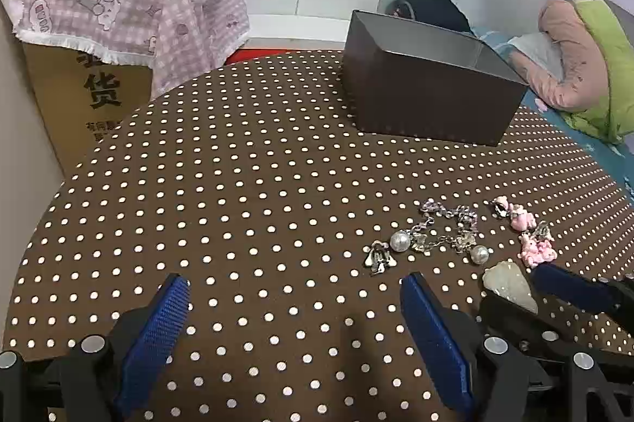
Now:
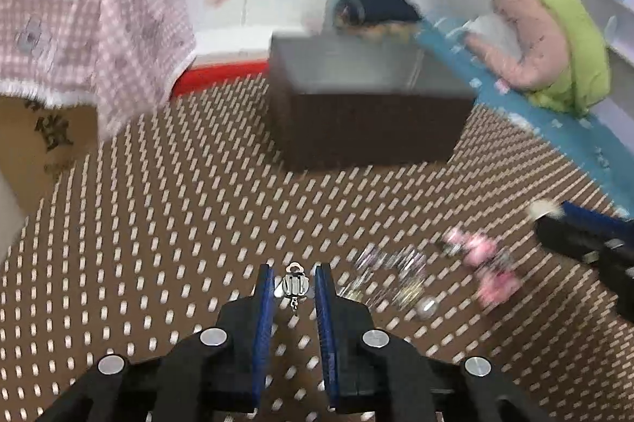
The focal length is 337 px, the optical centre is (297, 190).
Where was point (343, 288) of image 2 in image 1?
[411, 227]
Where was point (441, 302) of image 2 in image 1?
[492, 253]
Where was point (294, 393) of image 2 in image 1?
[365, 312]
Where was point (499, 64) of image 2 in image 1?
[540, 83]
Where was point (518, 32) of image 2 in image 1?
[561, 54]
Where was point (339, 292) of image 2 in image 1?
[407, 230]
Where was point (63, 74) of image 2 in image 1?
[123, 34]
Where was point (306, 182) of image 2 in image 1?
[376, 139]
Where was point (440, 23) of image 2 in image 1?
[487, 36]
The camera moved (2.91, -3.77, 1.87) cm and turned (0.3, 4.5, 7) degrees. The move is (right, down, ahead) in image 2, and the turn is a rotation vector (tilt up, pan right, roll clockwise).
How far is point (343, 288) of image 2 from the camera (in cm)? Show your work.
Match in image 1: (411, 227)
Lens distortion: small
Without the rotation = (411, 227) rotated by (-0.3, -4.5, -7) degrees = (386, 216)
Parallax in y = 216 - 288 = -72 px
Pixels from centre = 216 - 190 = 26 px
Depth = (focal length · move down - pixels from centre · move ahead) / parallax = (337 · (-3.77) - 26 · 1.87) / (-72) = (-1270.49 - 48.62) / (-72) = -1319.11 / (-72) = 18.3 cm
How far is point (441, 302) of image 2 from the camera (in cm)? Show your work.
Match in image 1: (492, 253)
Lens distortion: too large to triangulate
Estimated depth ≈ 17.4 cm
